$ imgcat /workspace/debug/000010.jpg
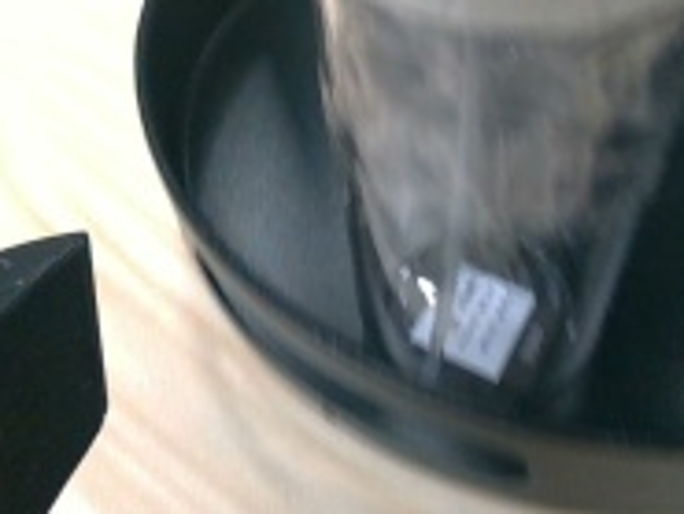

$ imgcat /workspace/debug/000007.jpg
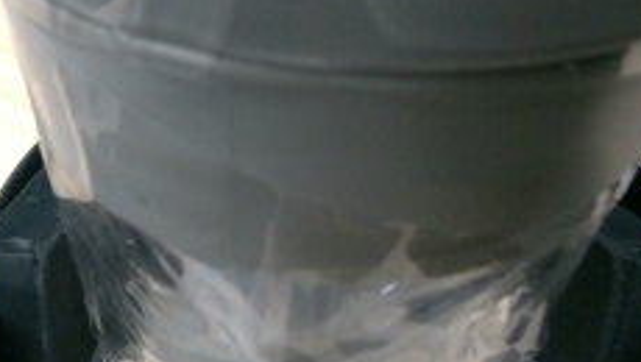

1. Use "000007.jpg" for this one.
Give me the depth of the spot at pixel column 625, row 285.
The range from the camera to the spot at pixel column 625, row 285 is 77 millimetres.
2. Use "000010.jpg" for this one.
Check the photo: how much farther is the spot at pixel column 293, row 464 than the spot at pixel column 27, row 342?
Compared with the spot at pixel column 27, row 342, the spot at pixel column 293, row 464 is farther from the lens by 107 millimetres.
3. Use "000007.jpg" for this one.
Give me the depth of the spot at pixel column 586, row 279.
The camera is separated from the spot at pixel column 586, row 279 by 84 millimetres.
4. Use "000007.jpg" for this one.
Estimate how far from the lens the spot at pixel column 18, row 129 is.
The estimated depth of the spot at pixel column 18, row 129 from the camera is 306 millimetres.
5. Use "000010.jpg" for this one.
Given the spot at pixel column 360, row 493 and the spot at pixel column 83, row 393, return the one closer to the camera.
From the camera's viewpoint, the closer of the spot at pixel column 360, row 493 and the spot at pixel column 83, row 393 is the spot at pixel column 83, row 393.
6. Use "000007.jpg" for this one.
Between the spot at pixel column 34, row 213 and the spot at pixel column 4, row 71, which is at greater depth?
Of the spot at pixel column 34, row 213 and the spot at pixel column 4, row 71, the one farther from the camera is the spot at pixel column 4, row 71.
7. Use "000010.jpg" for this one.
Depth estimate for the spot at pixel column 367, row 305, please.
The range from the camera to the spot at pixel column 367, row 305 is 204 millimetres.
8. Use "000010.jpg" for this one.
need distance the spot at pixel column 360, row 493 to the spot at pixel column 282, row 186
Measured point to point, the spot at pixel column 360, row 493 and the spot at pixel column 282, row 186 are 89 millimetres apart.
